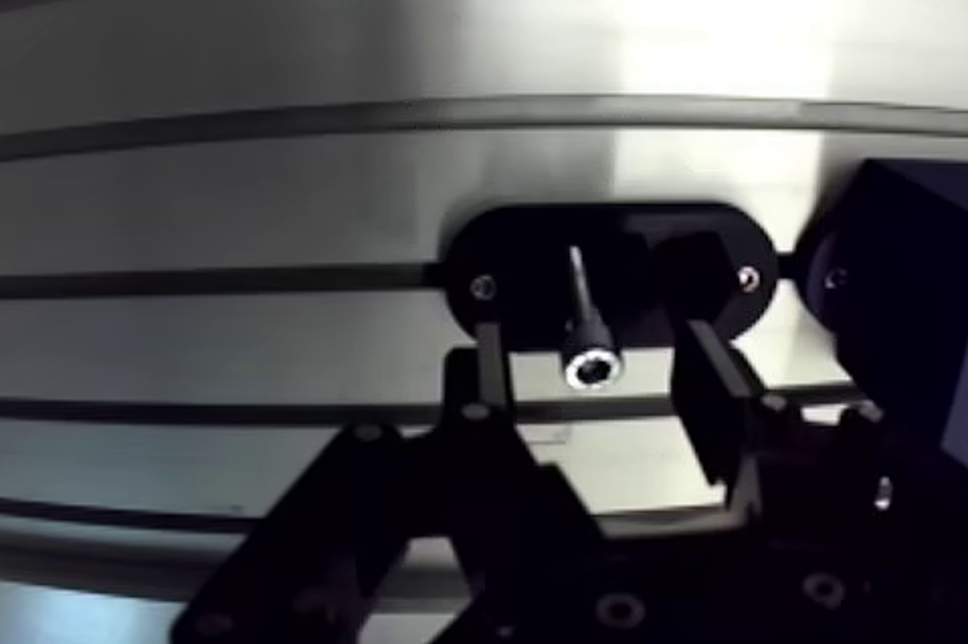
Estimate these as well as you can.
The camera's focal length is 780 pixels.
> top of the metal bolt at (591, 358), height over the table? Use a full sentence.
The top of the metal bolt at (591, 358) is 5.6 centimeters above the table.
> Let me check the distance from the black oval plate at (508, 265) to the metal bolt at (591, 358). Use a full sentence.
The segment joining the black oval plate at (508, 265) and the metal bolt at (591, 358) has a length of 4.6 centimeters.
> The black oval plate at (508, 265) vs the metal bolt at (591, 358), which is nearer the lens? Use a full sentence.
Of the black oval plate at (508, 265) and the metal bolt at (591, 358), the shallower in depth is the metal bolt.
